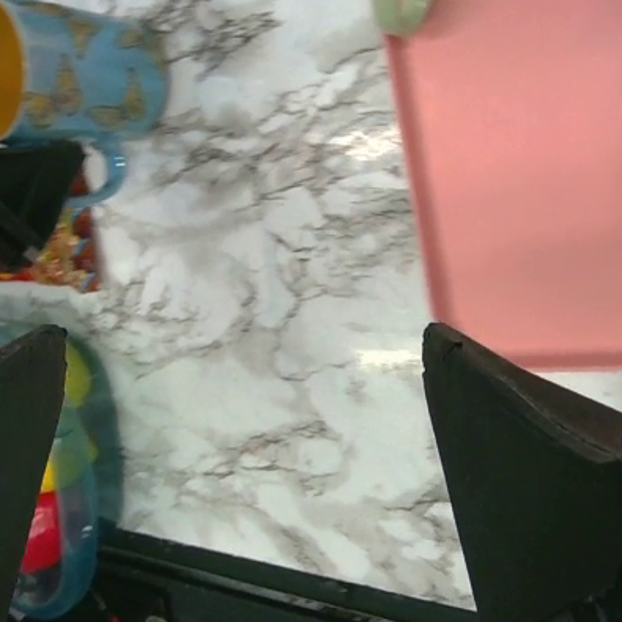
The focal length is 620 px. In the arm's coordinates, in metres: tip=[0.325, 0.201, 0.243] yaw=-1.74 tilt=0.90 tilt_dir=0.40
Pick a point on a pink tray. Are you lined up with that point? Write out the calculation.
Pink tray: pixel (551, 85)
Spot straight below the gripper: (486, 240)
Error right in the image ≈ 0.029 m
Error up in the image ≈ 0.079 m
Image right, in the arm's axes = (cos(yaw), sin(yaw)) = (cos(-1.74), sin(-1.74)) = (-0.168, -0.986)
Image up, in the arm's axes = (-sin(yaw), cos(yaw)) = (0.986, -0.168)
Move = error right × image right + error up × image up = 0.029 × (-0.168, -0.986) + 0.079 × (0.986, -0.168) = (0.073, -0.042) m
New position = tip + move = (0.325, 0.201) + (0.073, -0.042) = (0.398, 0.159) m
Distance to move = √(0.073² + (-0.042)²) = 0.084 m
Lined up (within 0.02 m)? 0.084 ≥ 0.02, so no
